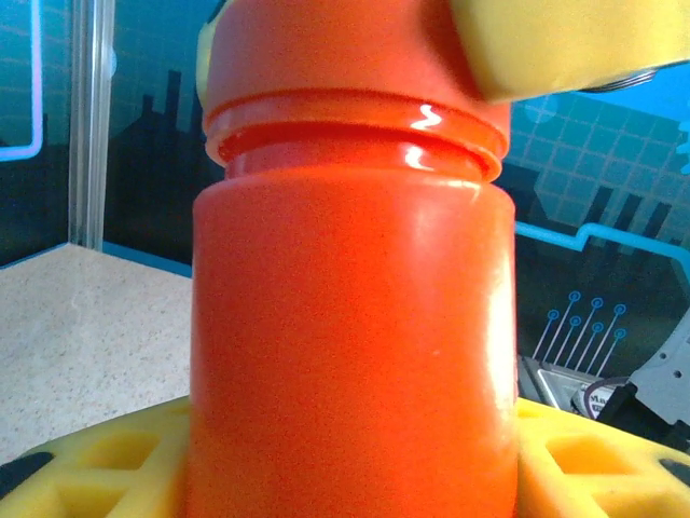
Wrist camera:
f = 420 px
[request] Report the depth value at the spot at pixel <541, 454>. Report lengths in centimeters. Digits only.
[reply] 6.0
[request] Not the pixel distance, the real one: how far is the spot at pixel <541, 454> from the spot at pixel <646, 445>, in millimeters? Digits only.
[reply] 18
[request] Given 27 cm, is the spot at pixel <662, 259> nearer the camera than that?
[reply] No
